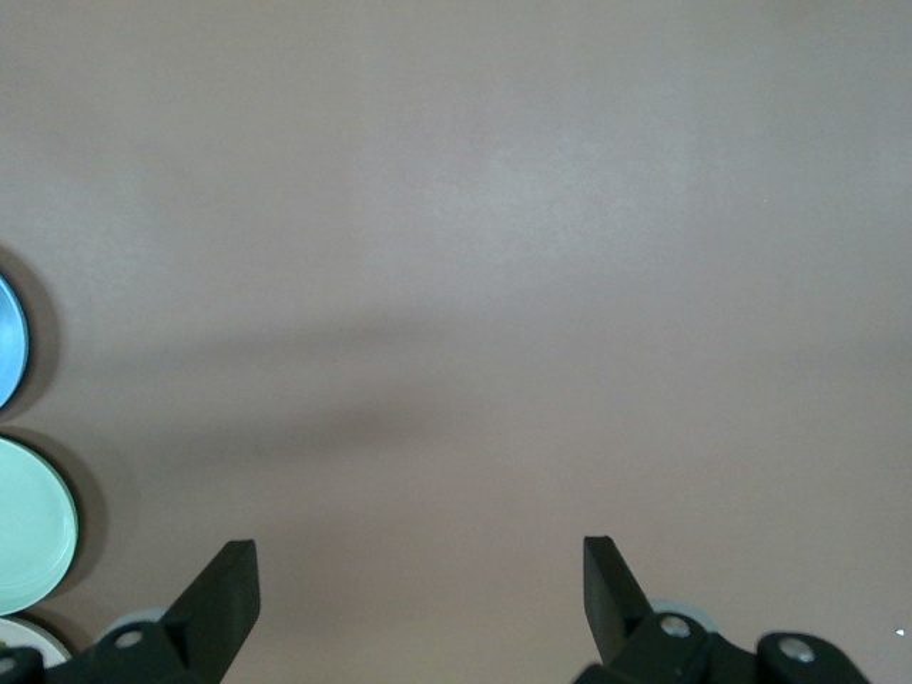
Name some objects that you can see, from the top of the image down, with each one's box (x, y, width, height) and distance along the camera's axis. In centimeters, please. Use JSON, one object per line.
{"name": "blue plate", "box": [0, 276, 28, 133], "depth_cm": 54.0}
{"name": "mint green plate", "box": [0, 437, 78, 179], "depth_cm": 57.5}

